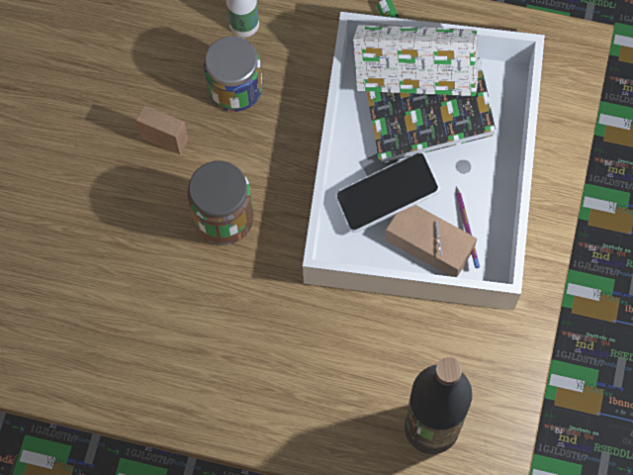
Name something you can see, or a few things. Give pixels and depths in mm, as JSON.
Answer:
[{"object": "phone", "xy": [388, 192], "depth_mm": 1982}, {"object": "box", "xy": [416, 59], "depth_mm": 1972}]

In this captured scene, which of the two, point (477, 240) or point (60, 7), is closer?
point (477, 240)

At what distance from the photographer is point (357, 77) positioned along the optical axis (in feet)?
6.60

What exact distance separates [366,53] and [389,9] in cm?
15.9

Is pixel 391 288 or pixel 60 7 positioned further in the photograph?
pixel 60 7

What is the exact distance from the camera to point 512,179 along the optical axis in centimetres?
203.7

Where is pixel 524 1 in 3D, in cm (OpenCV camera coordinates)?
(45.3, -51.3, 303.6)

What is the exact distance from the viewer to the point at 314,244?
1.93 metres

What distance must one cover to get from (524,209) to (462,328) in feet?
0.62

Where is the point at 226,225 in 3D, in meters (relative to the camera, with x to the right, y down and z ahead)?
(-0.125, -0.017, 1.932)

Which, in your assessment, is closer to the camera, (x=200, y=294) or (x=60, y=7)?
(x=200, y=294)

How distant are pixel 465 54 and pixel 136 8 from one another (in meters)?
0.53

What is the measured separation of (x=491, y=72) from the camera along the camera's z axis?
2.10m

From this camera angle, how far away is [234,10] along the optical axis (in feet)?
6.75

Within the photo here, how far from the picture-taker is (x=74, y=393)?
6.351 feet

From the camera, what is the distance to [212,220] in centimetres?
191.7

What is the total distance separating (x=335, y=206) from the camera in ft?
6.65
